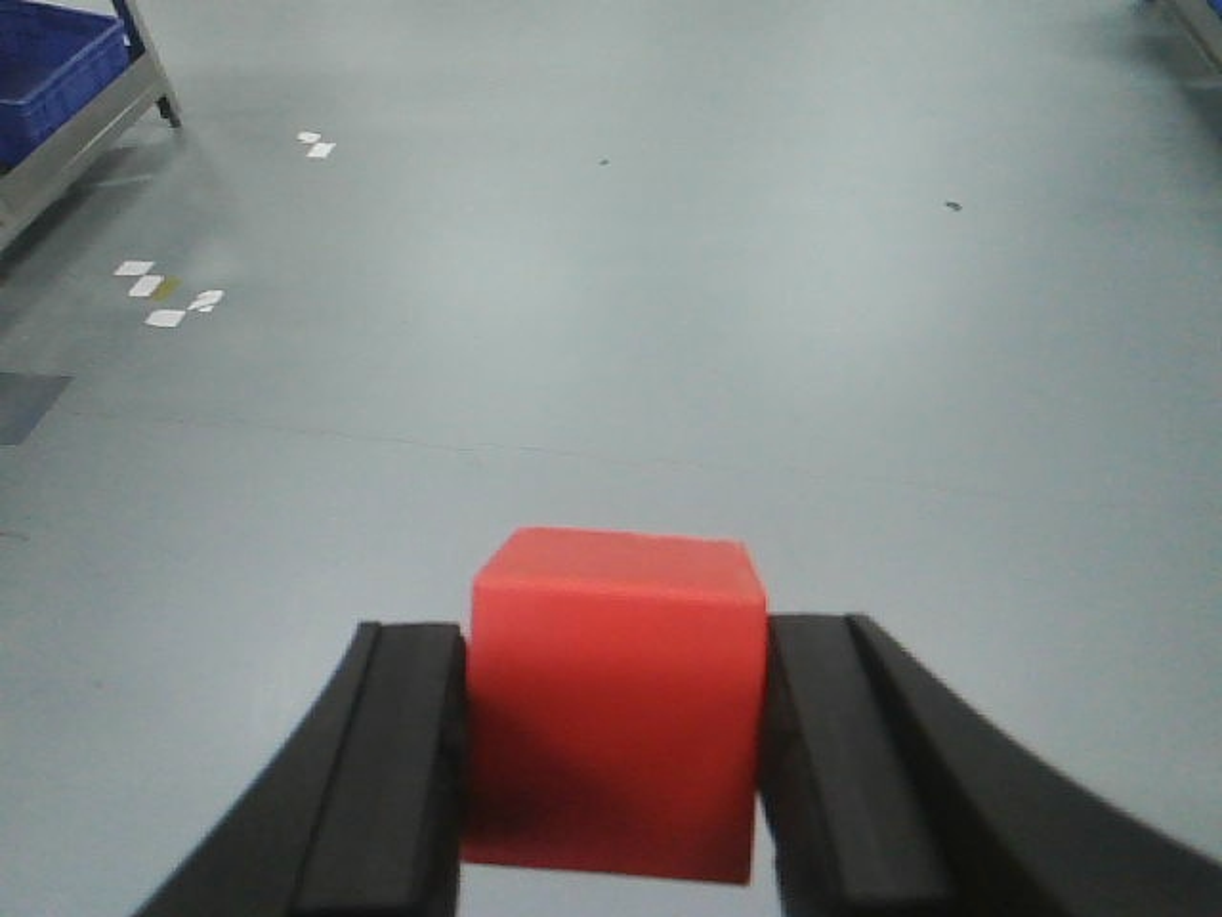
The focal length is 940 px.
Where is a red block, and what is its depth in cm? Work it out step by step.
Location: (611, 726)
Opposite edges: (468, 692), (760, 714)
Size in pixels = sqrt((760 - 468)^2 + (714 - 692)^2) = 293 px
Actual size ≈ 3.6 cm
Depth = focal length * actual size / size in pixels = 940 * 3.6 / 293 = 11.5 cm
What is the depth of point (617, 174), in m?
1.987
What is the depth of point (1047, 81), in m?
2.096
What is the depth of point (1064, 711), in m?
1.087
